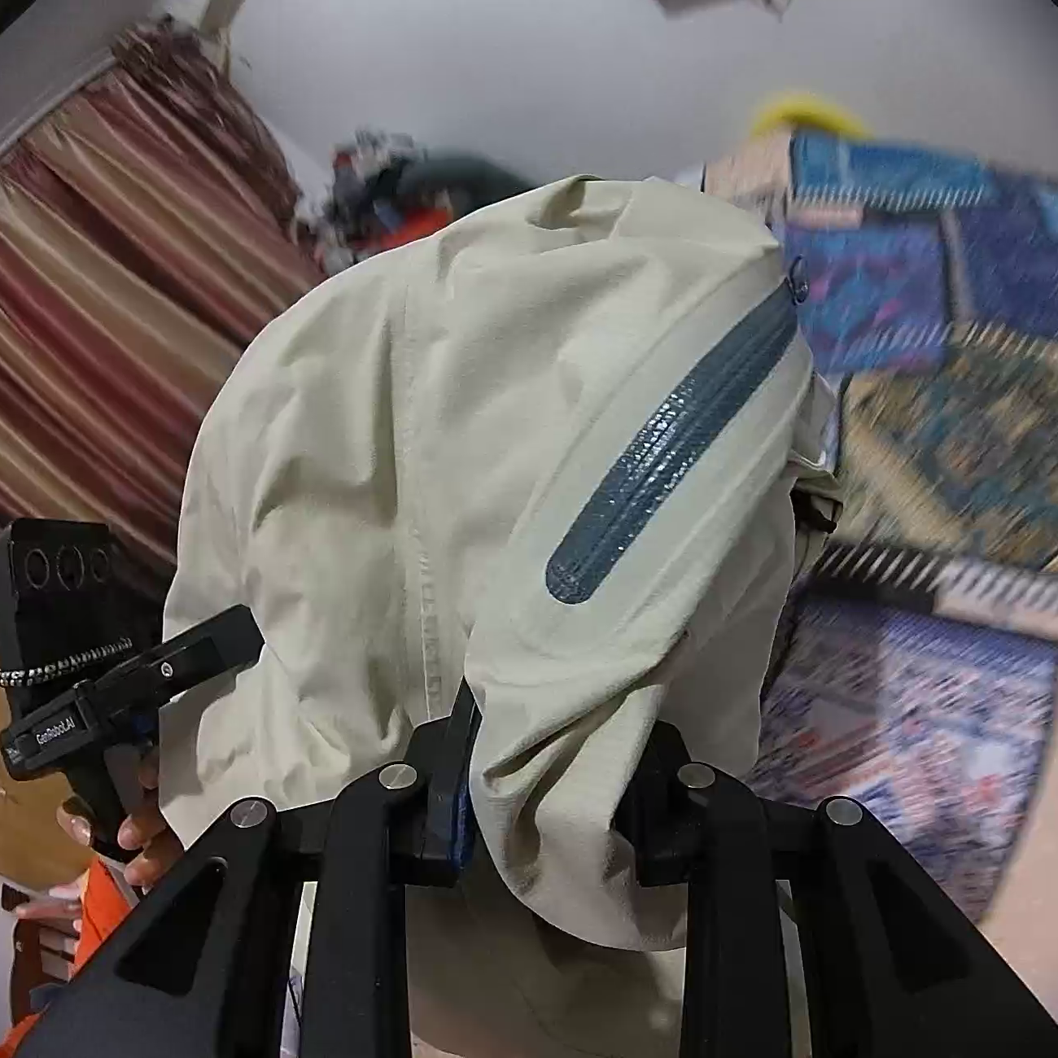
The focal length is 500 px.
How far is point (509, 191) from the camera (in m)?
1.29
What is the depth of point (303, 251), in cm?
148.1
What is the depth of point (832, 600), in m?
0.24
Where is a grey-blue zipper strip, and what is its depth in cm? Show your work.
Pixel: (669, 454)
Edges: (646, 422), (696, 462)
Size in pixels = sqrt((696 - 646)^2 + (462 - 422)^2) = 64 px
Actual size ≈ 1.2 cm
Depth = focal length * actual size / size in pixels = 500 * 1.2 / 64 = 9.4 cm
